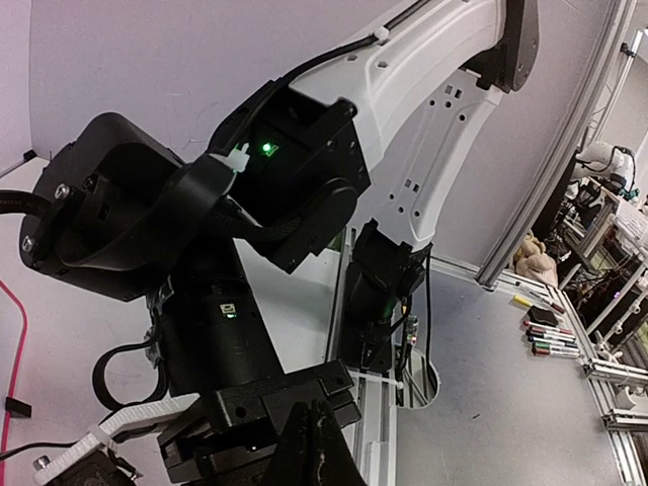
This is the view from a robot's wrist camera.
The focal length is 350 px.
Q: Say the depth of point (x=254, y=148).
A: That's 6.6 inches.
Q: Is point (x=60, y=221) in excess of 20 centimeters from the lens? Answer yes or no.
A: no
